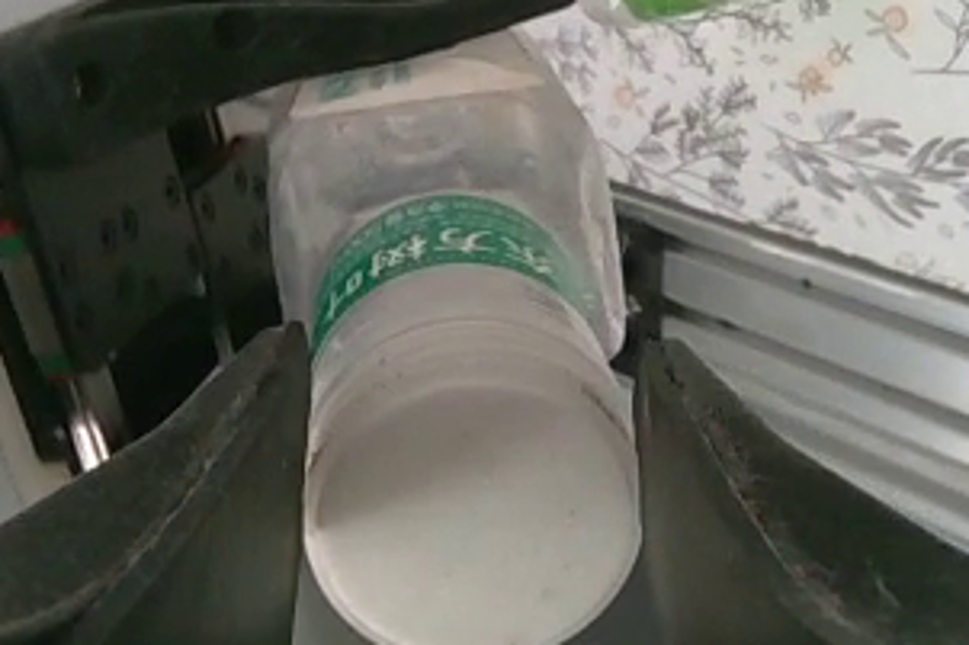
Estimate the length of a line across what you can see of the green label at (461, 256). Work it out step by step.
True span: about 3.4 cm
Opposite edges: (323, 284), (553, 238)
Span in the image = sqrt((553 - 323)^2 + (284 - 238)^2) = 235 px
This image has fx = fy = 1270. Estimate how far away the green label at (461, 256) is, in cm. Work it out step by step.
Depth = focal length * true span / span in the image = 1270 * 3.4 / 235 = 18.4 cm
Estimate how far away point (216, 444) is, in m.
0.107
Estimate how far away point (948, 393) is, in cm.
44.0
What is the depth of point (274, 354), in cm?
13.5
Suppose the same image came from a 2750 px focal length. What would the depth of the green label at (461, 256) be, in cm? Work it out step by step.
Depth = focal length * true span / span in the image = 2750 * 3.4 / 235 = 39.8 cm
